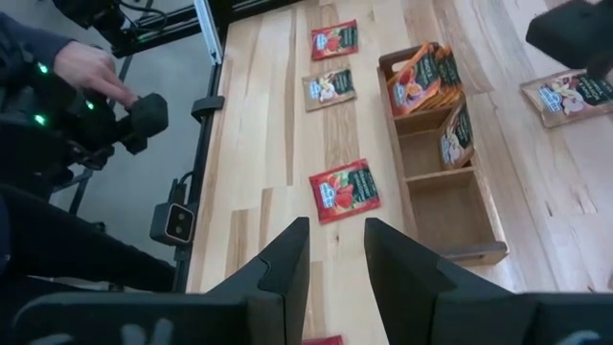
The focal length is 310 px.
Input: Is the red sachet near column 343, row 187 narrow enough to fit in a gripper that opens to 15 centimetres?
Output: yes
Input: Please say whether the red sachet appears left or right of the wooden tray near column 450, row 211 in the photo.
Output: left
